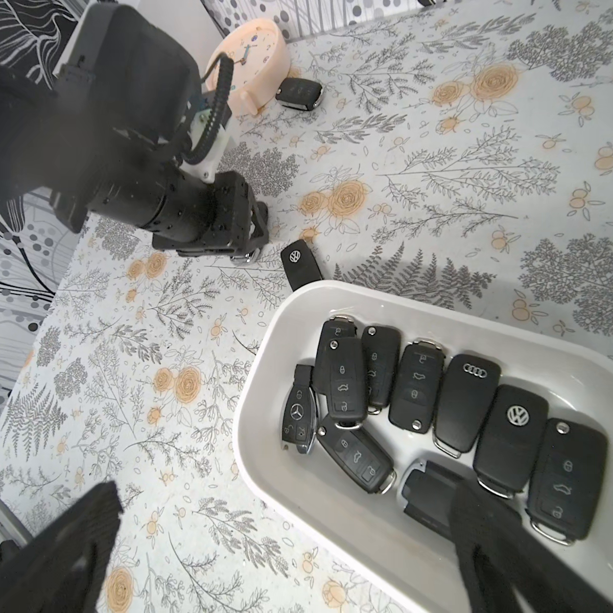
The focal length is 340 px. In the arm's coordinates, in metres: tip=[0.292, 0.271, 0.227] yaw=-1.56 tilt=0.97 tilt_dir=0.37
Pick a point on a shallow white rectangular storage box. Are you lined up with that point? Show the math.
Shallow white rectangular storage box: at (392, 550)
Spot straight below the gripper: (406, 483)
Offset right in the image ≈ -0.013 m
Offset up in the image ≈ -0.040 m
Image right, in the arm's axes = (cos(yaw), sin(yaw)) = (cos(-1.56), sin(-1.56)) = (0.011, -1.000)
Image up, in the arm's axes = (-sin(yaw), cos(yaw)) = (1.000, 0.011)
Move = offset right × image right + offset up × image up = -0.013 × (0.011, -1.000) + (-0.040) × (1.000, 0.011) = (-0.040, 0.013) m
Goal = tip + move = (0.292, 0.271) + (-0.040, 0.013) = (0.252, 0.284) m
Length of the move = √((-0.040)² + 0.013²) = 0.042 m
Lined up (within 0.02 m)? 0.042 ≥ 0.02, so no
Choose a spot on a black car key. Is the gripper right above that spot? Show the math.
Black car key: at (569, 469)
Spot straight below the gripper: (406, 483)
Offset right in the image ≈ 0.101 m
Offset up in the image ≈ 0.010 m
Image right, in the arm's axes = (cos(yaw), sin(yaw)) = (cos(-1.56), sin(-1.56)) = (0.011, -1.000)
Image up, in the arm's axes = (-sin(yaw), cos(yaw)) = (1.000, 0.011)
Move = offset right × image right + offset up × image up = 0.101 × (0.011, -1.000) + 0.010 × (1.000, 0.011) = (0.011, -0.101) m
Goal = tip + move = (0.292, 0.271) + (0.011, -0.101) = (0.303, 0.170) m
Length of the move = √(0.011² + (-0.101)²) = 0.102 m
Lined up (within 0.02 m)? 0.102 ≥ 0.02, so no
